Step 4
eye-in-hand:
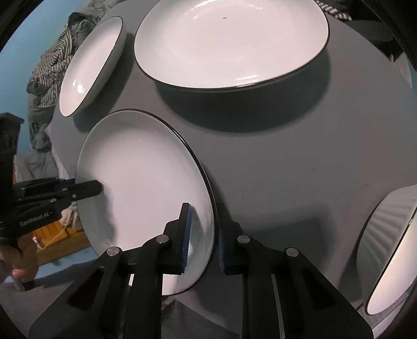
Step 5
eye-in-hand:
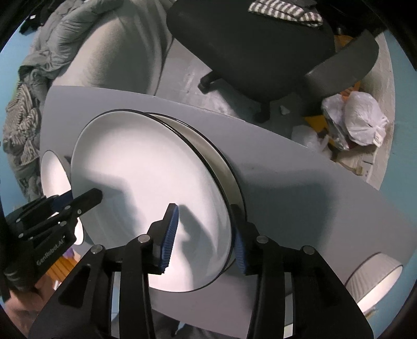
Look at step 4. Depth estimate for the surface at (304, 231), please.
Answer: about 10.6 cm
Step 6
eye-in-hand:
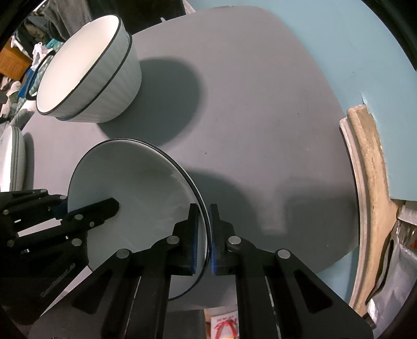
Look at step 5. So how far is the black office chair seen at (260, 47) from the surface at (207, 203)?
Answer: about 36.5 cm
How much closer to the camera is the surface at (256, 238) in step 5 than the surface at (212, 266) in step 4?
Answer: 5.9 cm
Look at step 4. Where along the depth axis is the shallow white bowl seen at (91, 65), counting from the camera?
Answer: about 19.5 cm
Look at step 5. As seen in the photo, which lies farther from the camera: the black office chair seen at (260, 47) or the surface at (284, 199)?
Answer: the black office chair seen at (260, 47)
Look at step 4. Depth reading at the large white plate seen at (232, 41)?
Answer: about 10.2 cm
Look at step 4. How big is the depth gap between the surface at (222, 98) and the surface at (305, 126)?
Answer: about 2.1 cm
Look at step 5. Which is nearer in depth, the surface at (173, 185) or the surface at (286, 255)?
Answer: the surface at (286, 255)
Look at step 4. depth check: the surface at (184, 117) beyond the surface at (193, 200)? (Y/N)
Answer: Y
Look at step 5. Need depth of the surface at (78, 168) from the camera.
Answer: about 12.4 cm
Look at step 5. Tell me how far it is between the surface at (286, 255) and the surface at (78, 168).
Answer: about 18.0 cm
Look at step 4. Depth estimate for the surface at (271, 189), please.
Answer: about 11.5 cm
